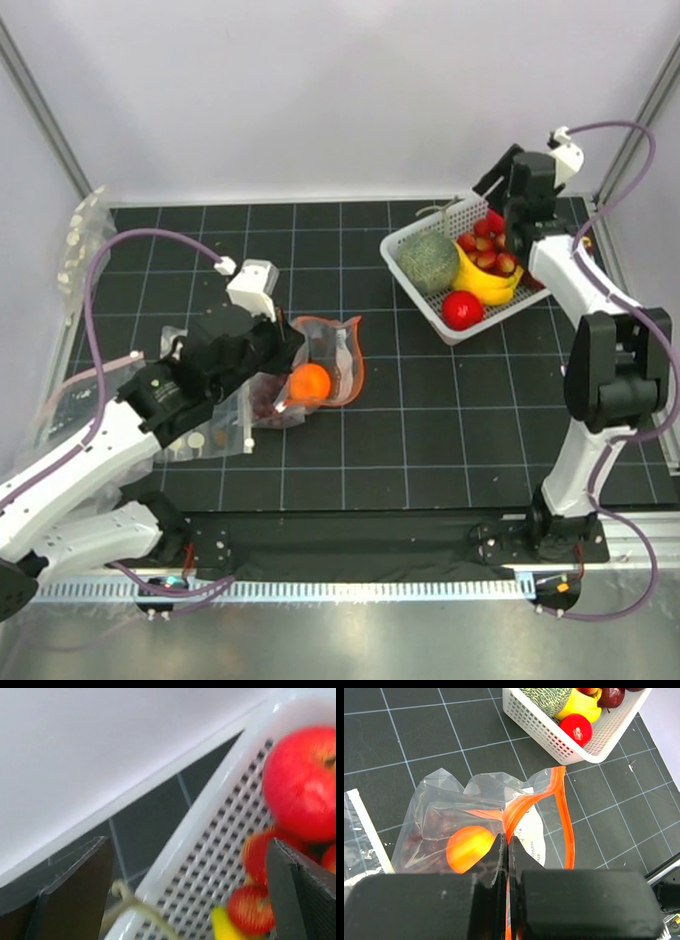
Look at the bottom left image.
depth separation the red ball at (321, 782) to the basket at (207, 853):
7.4 cm
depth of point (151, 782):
44.1 cm
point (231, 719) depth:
40.3 cm
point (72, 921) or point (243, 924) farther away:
point (243, 924)
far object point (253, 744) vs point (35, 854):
point (35, 854)
